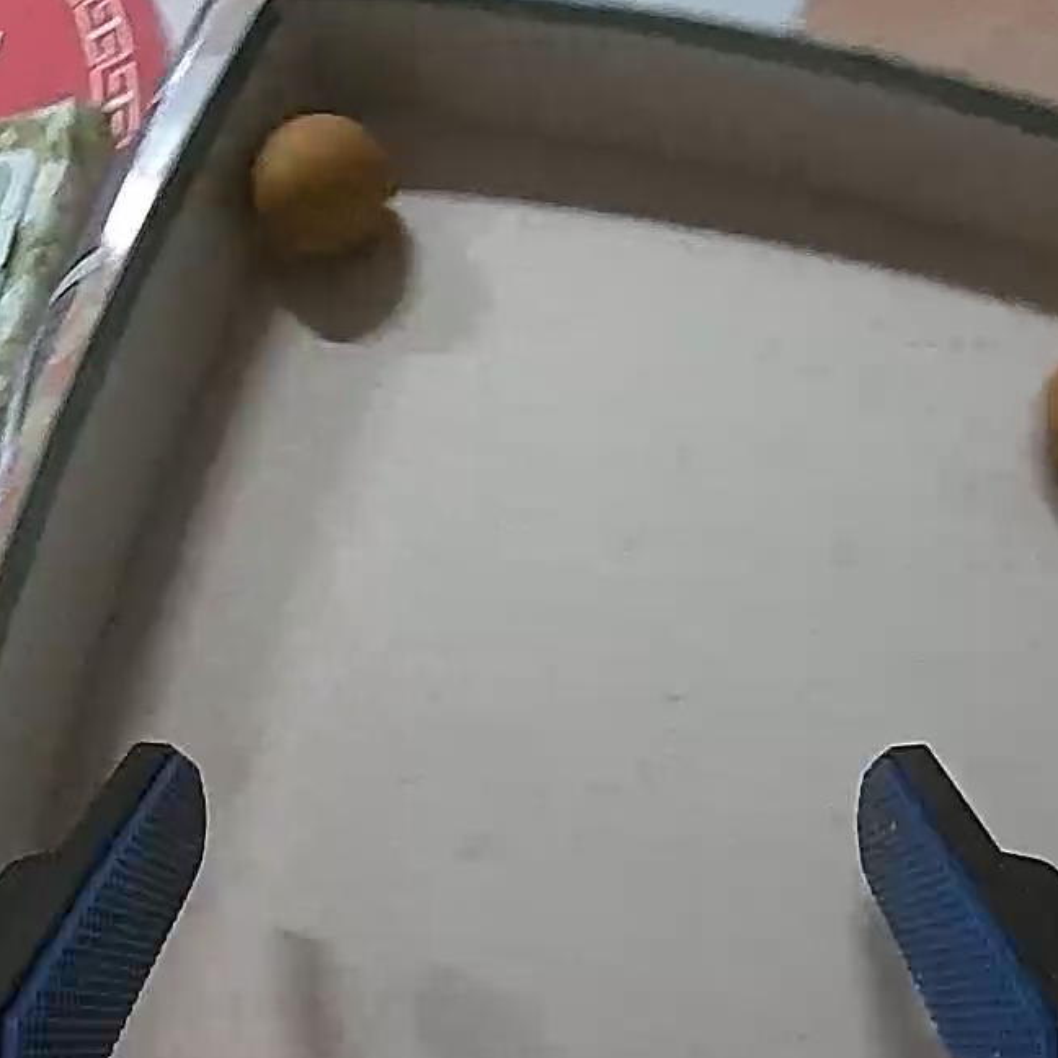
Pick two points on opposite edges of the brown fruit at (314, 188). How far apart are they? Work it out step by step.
True size ≈ 2.5 cm
Edge pixels: (251, 195), (394, 180)
Apparent size = √((394 − 251)² + (195 − 180)²) = 144 px
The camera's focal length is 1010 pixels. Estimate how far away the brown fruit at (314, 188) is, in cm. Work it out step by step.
Distance from the camera = focal length × true size / apparent size = 1010 × 2.5 / 144 = 17.5 cm
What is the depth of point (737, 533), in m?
0.156
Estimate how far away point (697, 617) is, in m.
0.152
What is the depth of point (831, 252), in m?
0.170
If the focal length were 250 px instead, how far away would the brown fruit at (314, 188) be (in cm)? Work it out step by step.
Distance from the camera = focal length × true size / apparent size = 250 × 2.5 / 144 = 4.3 cm
